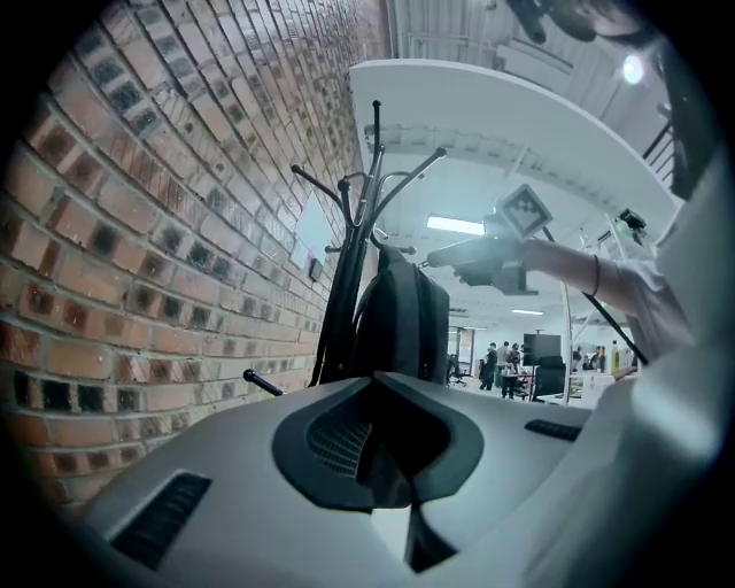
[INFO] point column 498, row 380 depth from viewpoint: 372.2 cm.
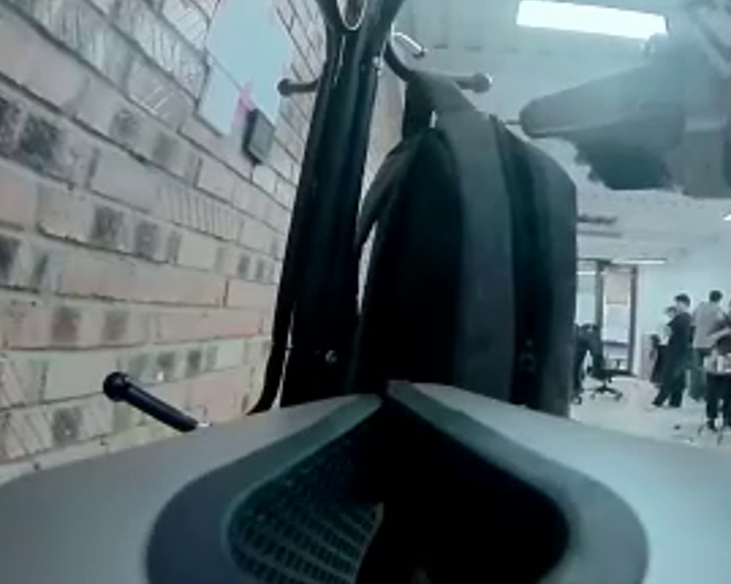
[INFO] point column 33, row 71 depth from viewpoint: 28.6 cm.
